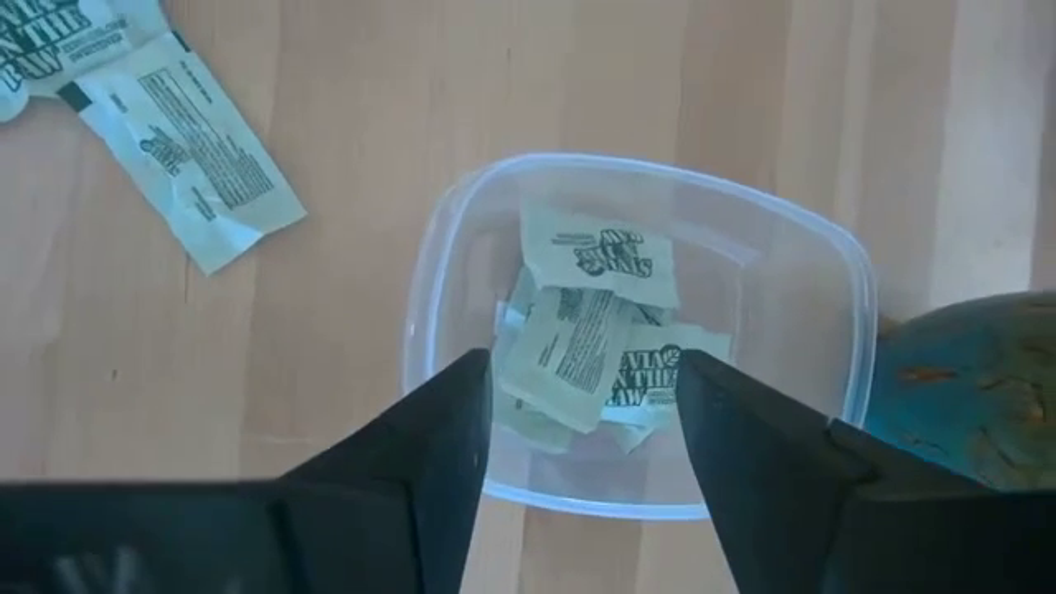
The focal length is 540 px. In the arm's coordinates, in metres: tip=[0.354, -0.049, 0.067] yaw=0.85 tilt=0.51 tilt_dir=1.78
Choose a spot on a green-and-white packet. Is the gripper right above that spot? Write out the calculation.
Green-and-white packet: at (563, 362)
Where the gripper would land: (490, 360)
Gap right in the image ≈ 0.021 m
Gap up in the image ≈ 0.000 m
Image right, in the arm's axes = (cos(yaw), sin(yaw)) = (cos(0.85), sin(0.85)) = (0.660, 0.751)
Image up, in the arm's axes = (-sin(yaw), cos(yaw)) = (-0.751, 0.660)
Move = gap right * image right + gap up * image up = 0.021 * (0.660, 0.751) + 0.000 * (-0.751, 0.660) = (0.014, 0.016) m
Target = tip + move = (0.354, -0.049) + (0.014, 0.016) = (0.368, -0.033) m
Distance to move = sqrt(0.014^2 + 0.016^2) = 0.021 m
Lined up (within 0.02 m)? 0.021 >= 0.02, so no
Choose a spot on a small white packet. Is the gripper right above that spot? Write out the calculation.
Small white packet: at (152, 101)
Where the gripper would land: (490, 360)
Gap right in the image ≈ -0.098 m
Gap up in the image ≈ 0.075 m
Image right, in the arm's axes = (cos(yaw), sin(yaw)) = (cos(0.85), sin(0.85)) = (0.660, 0.751)
Image up, in the arm's axes = (-sin(yaw), cos(yaw)) = (-0.751, 0.660)
Move = gap right * image right + gap up * image up = -0.098 * (0.660, 0.751) + 0.075 * (-0.751, 0.660) = (-0.121, -0.024) m
Target = tip + move = (0.354, -0.049) + (-0.121, -0.024) = (0.233, -0.073) m
Distance to move = sqrt((-0.121)^2 + (-0.024)^2) = 0.123 m
Lined up (within 0.02 m)? 0.123 >= 0.02, so no
